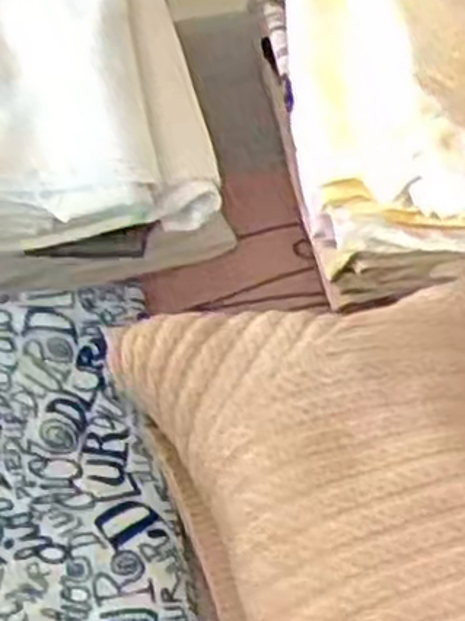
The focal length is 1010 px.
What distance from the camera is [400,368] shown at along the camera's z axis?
0.476 metres

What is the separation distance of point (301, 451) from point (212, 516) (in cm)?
5.1

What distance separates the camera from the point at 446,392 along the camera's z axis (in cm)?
47.1

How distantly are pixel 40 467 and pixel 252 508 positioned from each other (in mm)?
111

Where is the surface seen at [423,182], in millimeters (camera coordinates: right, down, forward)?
(92, -62, 485)

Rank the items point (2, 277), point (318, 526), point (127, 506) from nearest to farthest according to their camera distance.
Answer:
point (318, 526), point (127, 506), point (2, 277)

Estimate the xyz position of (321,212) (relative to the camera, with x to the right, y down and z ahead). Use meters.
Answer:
(0.046, -0.051, 0.524)

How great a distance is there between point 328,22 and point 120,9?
0.393 feet

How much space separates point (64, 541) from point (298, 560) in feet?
0.361

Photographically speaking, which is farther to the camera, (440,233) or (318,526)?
(440,233)

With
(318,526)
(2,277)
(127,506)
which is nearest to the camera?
(318,526)

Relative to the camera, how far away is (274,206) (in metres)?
0.630

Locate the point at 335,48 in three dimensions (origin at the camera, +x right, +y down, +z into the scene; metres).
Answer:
(0.057, -0.144, 0.558)

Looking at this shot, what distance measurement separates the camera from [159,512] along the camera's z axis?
482 mm

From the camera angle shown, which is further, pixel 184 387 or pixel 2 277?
pixel 2 277

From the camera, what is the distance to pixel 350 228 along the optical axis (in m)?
0.520

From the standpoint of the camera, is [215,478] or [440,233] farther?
[440,233]

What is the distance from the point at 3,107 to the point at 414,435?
0.920ft

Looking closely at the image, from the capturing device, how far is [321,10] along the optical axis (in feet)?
1.890

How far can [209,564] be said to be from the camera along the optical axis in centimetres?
46.0

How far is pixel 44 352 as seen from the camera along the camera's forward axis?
53.4 centimetres

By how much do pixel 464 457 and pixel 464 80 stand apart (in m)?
0.190

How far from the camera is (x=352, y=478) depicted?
0.440 m
